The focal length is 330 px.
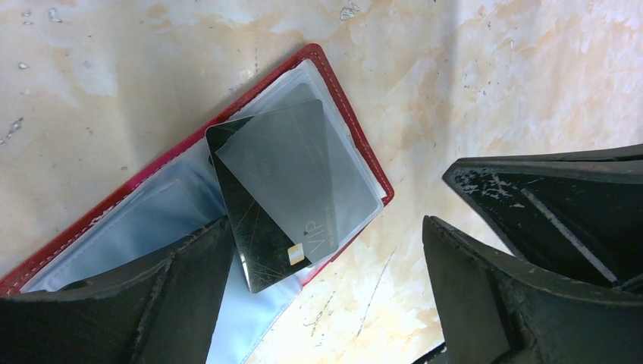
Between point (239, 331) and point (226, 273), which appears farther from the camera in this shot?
point (239, 331)

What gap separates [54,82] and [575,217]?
204mm

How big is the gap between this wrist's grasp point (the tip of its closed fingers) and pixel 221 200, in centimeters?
4.8

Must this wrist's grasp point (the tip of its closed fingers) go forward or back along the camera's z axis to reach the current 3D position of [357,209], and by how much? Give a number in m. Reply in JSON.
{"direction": "forward", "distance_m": 0.033}

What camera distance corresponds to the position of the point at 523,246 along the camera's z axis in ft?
0.495

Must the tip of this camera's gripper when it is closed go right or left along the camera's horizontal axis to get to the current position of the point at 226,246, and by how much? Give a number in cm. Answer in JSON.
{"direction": "left", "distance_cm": 4.2}

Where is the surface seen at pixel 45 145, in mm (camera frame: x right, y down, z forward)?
(-99, -13, 114)

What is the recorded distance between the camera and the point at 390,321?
0.795ft

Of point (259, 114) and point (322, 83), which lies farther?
point (322, 83)

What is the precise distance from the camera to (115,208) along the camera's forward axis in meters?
0.130

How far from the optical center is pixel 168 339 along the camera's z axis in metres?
0.089

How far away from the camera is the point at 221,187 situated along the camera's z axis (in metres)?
0.135

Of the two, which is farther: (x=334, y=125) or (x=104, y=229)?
(x=334, y=125)

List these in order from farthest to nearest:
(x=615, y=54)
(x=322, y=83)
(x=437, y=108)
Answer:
(x=615, y=54) → (x=437, y=108) → (x=322, y=83)

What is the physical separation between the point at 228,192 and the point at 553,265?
5.73 inches

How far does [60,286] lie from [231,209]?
0.070 m

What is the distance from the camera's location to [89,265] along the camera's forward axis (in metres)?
0.129

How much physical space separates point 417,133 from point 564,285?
0.456 feet

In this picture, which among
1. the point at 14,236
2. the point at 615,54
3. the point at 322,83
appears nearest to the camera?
the point at 14,236

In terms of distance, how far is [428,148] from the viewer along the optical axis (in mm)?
213

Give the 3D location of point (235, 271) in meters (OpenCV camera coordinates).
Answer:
(-0.043, 0.042, 0.155)

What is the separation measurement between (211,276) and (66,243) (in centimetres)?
5.9

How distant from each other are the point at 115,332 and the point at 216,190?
0.082 meters

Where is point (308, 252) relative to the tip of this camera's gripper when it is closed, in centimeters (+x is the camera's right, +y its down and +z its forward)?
(-0.9, 1.7, 2.1)

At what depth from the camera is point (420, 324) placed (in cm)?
26.4

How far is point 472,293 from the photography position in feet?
0.321

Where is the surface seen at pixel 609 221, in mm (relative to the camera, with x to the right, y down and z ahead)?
(111, 15, 127)
